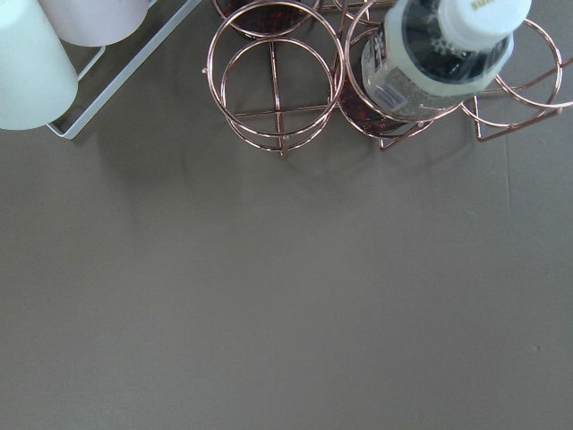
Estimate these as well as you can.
Q: If you measured straight from the spot at column 354, row 324 to the tea seen at column 438, row 54 with a ruler, what would you get, in centimeters? Number only.
A: 24.4
Q: How far from the camera would you say the tea seen at column 438, row 54 is, in centimeters? Number only.
A: 20.6
Q: distance camera the spot at column 231, row 295
[centimeters] Number only.
A: 37.3
